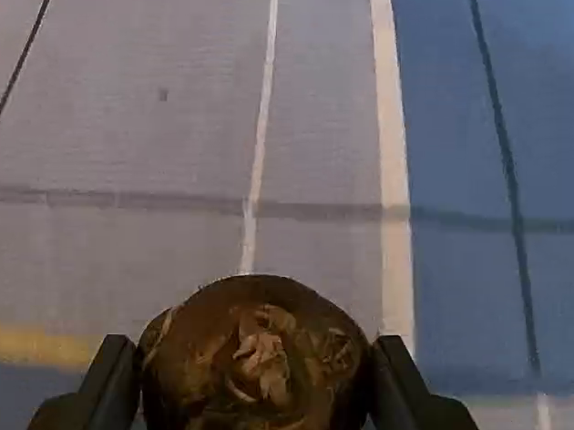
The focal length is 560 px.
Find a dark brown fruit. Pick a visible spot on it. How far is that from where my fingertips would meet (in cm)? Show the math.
Where the fingertips would meet: at (256, 352), depth: about 12.9 cm
Dark brown fruit: at (255, 401), depth: about 9.5 cm
Ahead = object depth - fingertip depth = 9.5 - 12.9 = -3.4 cm
Right of the fingertips: about 0.0 cm
Down from the fingertips: about 0.0 cm
Straight-line distance = sqrt(ahead^2 + right^2 + down^2) = sqrt((-3.4)^2 + 0.0^2 + 0.0^2) = 3.4 cm
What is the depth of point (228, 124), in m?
0.174
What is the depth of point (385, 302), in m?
0.139
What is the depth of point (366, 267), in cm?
14.4
